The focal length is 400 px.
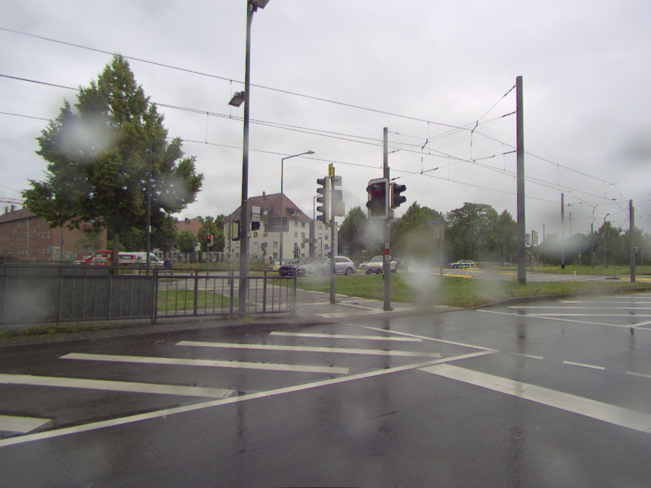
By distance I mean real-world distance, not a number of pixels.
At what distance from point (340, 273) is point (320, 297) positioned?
1216cm

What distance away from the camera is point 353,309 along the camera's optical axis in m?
9.53

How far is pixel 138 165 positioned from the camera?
2682 centimetres

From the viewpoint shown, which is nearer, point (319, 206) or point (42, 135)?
point (319, 206)

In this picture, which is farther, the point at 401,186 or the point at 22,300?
the point at 401,186

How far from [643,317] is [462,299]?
385 centimetres

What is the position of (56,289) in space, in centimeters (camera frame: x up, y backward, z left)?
(-69, -628, 425)

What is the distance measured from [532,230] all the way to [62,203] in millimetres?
37181

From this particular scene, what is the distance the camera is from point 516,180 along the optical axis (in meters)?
16.9

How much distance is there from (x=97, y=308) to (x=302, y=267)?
19.3 m

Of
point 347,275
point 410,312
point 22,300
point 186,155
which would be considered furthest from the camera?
point 186,155

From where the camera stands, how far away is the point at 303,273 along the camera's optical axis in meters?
23.0

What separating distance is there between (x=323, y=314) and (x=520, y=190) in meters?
12.2

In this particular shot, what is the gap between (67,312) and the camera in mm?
6321

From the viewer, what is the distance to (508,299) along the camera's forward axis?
1140 cm

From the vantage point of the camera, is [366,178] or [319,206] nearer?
[366,178]

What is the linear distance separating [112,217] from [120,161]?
442 centimetres

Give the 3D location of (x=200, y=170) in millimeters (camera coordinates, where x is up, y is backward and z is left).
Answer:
(5094, -28656, 8980)

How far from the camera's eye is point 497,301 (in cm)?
1121

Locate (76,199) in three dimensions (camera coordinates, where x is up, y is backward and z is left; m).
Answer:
(2.90, -26.65, 16.71)

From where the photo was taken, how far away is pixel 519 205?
16808mm

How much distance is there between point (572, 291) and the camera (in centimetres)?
1332

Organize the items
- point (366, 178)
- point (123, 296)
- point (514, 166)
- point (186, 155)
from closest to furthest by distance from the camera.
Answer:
point (123, 296), point (366, 178), point (514, 166), point (186, 155)
